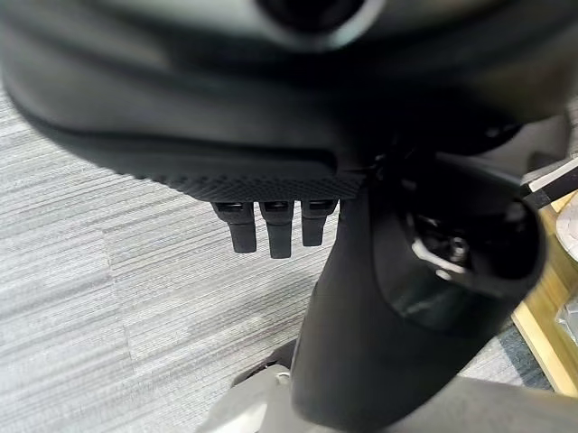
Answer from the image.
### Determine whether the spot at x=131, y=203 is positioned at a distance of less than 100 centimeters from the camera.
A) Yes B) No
A) Yes

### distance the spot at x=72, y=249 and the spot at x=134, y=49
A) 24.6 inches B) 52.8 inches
A) 24.6 inches

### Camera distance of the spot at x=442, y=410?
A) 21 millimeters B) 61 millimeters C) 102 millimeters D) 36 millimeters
C) 102 millimeters

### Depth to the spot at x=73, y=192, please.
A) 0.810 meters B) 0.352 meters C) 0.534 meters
C) 0.534 meters

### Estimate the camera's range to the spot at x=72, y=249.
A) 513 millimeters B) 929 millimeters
A) 513 millimeters

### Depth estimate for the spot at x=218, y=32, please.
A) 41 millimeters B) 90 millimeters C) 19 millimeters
A) 41 millimeters

